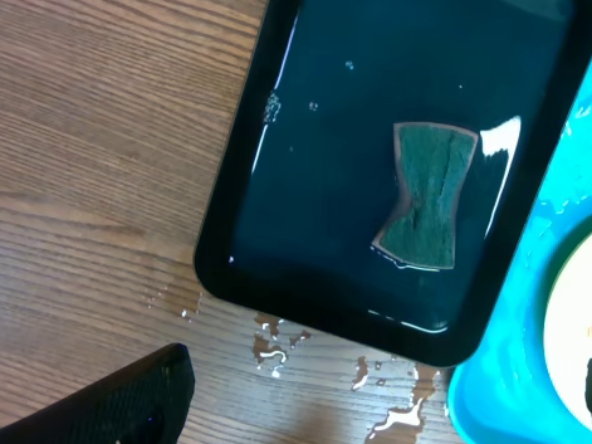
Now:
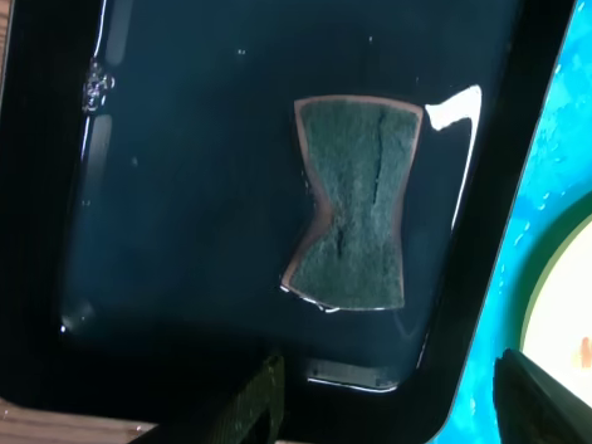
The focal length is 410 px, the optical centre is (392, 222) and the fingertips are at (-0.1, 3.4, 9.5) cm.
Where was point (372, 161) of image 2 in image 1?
[442, 167]
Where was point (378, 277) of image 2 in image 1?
[439, 245]
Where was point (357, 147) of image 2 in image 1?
[433, 157]
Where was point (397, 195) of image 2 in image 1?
[456, 191]
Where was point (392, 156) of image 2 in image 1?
[455, 164]
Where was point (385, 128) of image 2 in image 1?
[452, 146]
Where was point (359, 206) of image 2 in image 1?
[430, 195]
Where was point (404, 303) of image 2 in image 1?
[454, 265]
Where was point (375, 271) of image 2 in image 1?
[436, 240]
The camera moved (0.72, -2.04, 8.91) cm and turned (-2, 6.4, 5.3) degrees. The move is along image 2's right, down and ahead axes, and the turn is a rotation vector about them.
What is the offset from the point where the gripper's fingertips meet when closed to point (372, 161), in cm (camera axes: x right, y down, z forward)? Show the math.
Match in image 1: (442, 167)
Lens distortion: small
Corrected for the turn = (442, 167) rotated by (2, -6.4, -5.3) degrees = (390, 151)
Shift in x = 390 - 372 = 18 px
Pixels from centre = 390 - 392 = -2 px
Depth = (focal length * move right - pixels from centre * move ahead) / shift = (410 * 0.72 - (-2) * 8.91) / 18 = (295.2 - (-17.82)) / 18 = 313.02 / 18 = 17.4 cm
Right of the camera = (x - centre x) * depth / focal length = (372 - 392) * 17.4 / 410 = -0.8 cm
Down from the camera = (y - centre y) * depth / focal length = (161 - 222) * 17.4 / 410 = -2.6 cm
From the fingertips = (right, down, depth) - fingertips = (-0.8, -2.6, 17.4) - (-0.1, 3.4, 9.5) = (-0.7, -6.0, 7.9) cm
Would the fingertips close on that exact spot? no
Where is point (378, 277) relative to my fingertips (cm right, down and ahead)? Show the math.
Match in image 1: (439, 245)
Lens distortion: small
Corrected for the turn = (439, 245) rotated by (2, -6.4, -5.3) degrees = (394, 228)
Shift in y = 228 - 277 = -49 px
Pixels from centre = 228 - 222 = 6 px
Depth = (focal length * move down - pixels from centre * move ahead) / shift = (410 * (-2.04) - 6 * 8.91) / (-49) = (-836.4 - 53.46) / (-49) = -889.86 / (-49) = 18.2 cm
Right of the camera = (x - centre x) * depth / focal length = (378 - 392) * 18.2 / 410 = -0.6 cm
Down from the camera = (y - centre y) * depth / focal length = (277 - 222) * 18.2 / 410 = 2.4 cm
From the fingertips = (right, down, depth) - fingertips = (-0.6, 2.4, 18.2) - (-0.1, 3.4, 9.5) = (-0.5, -1.0, 8.7) cm
Would the fingertips close on that exact spot? no
